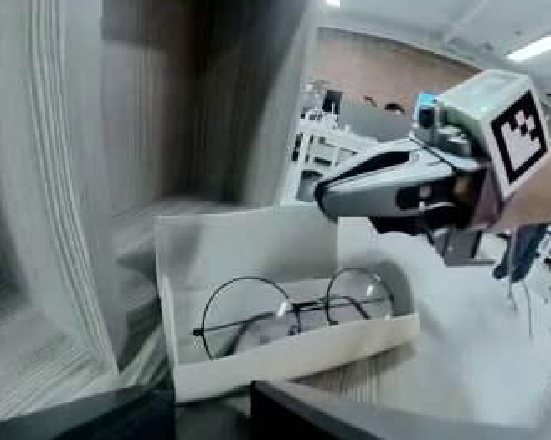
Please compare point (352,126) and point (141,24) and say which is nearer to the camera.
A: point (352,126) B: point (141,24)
B

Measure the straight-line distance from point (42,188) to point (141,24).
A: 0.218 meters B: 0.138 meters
A

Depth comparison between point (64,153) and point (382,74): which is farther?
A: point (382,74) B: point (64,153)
A

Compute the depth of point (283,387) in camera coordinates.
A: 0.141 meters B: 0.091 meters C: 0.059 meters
B

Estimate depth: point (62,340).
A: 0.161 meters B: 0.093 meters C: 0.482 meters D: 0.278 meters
B

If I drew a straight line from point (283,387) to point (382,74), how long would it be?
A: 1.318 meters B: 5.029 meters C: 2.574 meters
B

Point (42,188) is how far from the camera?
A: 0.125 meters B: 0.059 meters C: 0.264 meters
B

